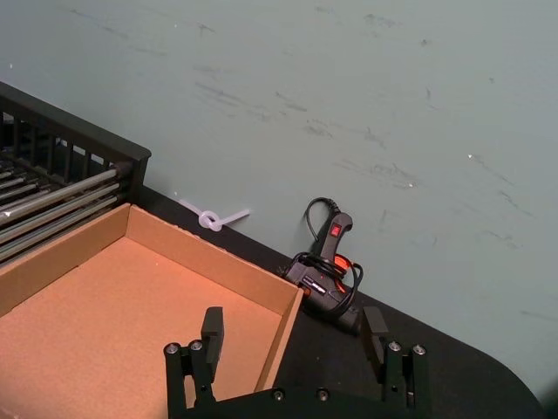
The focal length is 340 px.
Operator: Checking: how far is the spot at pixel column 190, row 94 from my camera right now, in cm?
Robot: Looks like 40.8 centimetres.
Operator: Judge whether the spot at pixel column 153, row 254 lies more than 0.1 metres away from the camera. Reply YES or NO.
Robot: YES
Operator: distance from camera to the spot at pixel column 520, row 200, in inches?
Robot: That's 13.4 inches.
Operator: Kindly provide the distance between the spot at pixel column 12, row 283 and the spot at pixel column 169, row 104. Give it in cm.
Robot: Roughly 26.3 centimetres in a straight line.
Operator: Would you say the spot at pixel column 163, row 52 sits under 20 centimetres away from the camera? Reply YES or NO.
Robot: NO
